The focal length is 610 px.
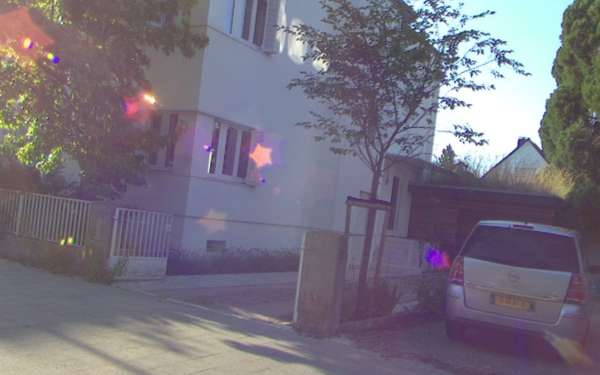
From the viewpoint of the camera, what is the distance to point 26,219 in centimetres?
1072

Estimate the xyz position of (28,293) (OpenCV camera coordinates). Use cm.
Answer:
(-344, 130, 779)

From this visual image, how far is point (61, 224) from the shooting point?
32.5 feet

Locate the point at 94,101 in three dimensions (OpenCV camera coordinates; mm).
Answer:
(-3333, -1335, 10114)

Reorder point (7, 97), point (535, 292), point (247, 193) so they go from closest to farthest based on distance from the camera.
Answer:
point (535, 292)
point (7, 97)
point (247, 193)

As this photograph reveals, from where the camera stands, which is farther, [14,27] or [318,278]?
[14,27]

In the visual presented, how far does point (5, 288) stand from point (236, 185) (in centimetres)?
604

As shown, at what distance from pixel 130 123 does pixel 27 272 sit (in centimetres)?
303

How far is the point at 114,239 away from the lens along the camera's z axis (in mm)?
9410

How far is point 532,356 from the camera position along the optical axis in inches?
291

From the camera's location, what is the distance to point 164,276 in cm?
1028

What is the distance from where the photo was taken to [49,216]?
10999mm

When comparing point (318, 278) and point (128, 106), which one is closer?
point (318, 278)

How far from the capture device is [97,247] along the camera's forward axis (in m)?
9.42

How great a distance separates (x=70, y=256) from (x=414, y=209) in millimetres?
14004

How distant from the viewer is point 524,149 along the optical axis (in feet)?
214

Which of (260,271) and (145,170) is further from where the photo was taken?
(260,271)

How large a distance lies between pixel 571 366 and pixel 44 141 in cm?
857

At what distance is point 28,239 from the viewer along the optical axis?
34.7 feet

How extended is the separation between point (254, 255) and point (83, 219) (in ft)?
15.0

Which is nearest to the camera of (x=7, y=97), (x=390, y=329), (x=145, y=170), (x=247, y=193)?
(x=390, y=329)

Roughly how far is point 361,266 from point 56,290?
4329 mm

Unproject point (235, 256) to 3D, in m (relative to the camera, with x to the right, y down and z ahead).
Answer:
(-1.40, 1.45, 13.26)
